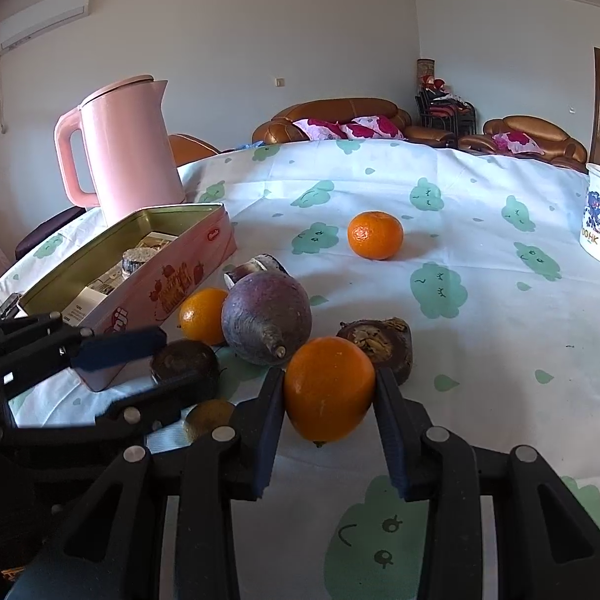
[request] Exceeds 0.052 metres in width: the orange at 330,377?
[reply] Nope
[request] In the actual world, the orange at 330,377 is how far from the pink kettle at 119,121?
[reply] Roughly 0.422 metres
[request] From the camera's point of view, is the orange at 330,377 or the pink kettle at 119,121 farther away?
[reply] The pink kettle
